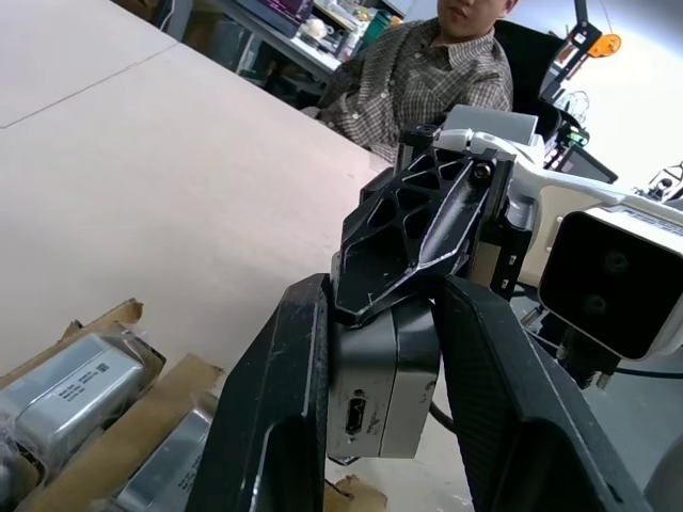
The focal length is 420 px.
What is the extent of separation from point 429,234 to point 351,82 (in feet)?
3.86

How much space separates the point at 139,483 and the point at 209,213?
0.758 ft

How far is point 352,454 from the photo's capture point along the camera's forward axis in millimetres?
95

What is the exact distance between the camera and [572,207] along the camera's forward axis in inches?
5.69

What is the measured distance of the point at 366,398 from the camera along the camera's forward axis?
0.09 meters

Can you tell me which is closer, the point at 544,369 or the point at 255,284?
the point at 544,369

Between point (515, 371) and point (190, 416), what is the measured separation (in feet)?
0.40

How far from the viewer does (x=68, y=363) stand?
14.3 centimetres

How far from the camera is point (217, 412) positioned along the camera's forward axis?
6.0 centimetres

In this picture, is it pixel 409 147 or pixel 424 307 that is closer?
pixel 424 307

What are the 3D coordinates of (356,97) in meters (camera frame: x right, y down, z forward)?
(0.041, -0.405, 1.051)

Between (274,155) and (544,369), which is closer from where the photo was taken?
(544,369)

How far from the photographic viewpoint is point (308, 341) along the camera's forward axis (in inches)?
2.64

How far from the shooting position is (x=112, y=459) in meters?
0.13

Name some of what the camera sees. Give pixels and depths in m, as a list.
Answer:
- plaid shirt [427, 75]: 0.986 m

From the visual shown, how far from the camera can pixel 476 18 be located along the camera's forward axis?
911 mm

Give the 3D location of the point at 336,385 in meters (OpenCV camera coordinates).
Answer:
(-0.001, 0.025, 0.083)
